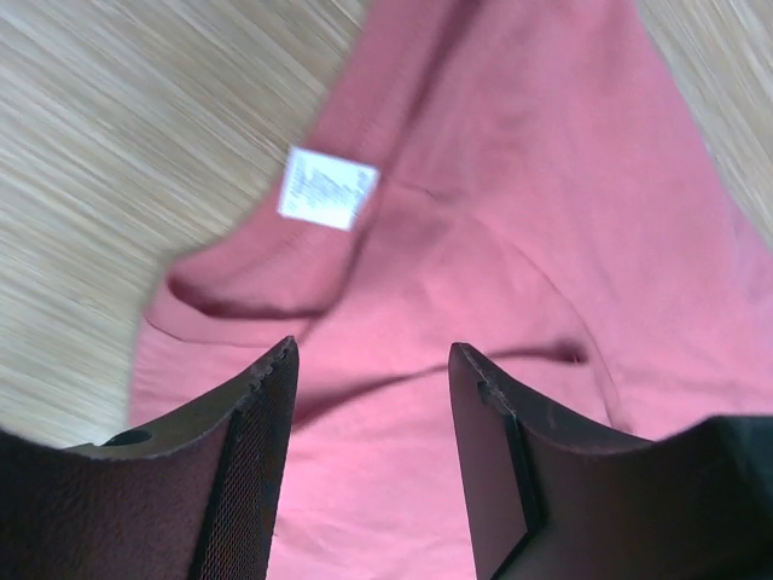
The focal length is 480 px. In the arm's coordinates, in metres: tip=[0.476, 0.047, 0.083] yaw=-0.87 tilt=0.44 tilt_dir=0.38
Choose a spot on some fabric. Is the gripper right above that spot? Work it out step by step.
Fabric: at (551, 224)
Where the gripper would land: (355, 264)
Gap right in the picture ≈ 0.088 m
Gap up in the picture ≈ 0.016 m
Picture right, in the arm's axes = (cos(yaw), sin(yaw)) = (cos(-0.87), sin(-0.87)) = (0.645, -0.764)
Picture up, in the arm's axes = (-sin(yaw), cos(yaw)) = (0.764, 0.645)
Move = gap right × picture right + gap up × picture up = 0.088 × (0.645, -0.764) + 0.016 × (0.764, 0.645) = (0.069, -0.057) m
Goal = tip + move = (0.476, 0.047) + (0.069, -0.057) = (0.545, -0.010) m
Length of the move = √(0.069² + (-0.057)²) = 0.089 m
Lined up (within 0.02 m)? 0.089 ≥ 0.02, so no
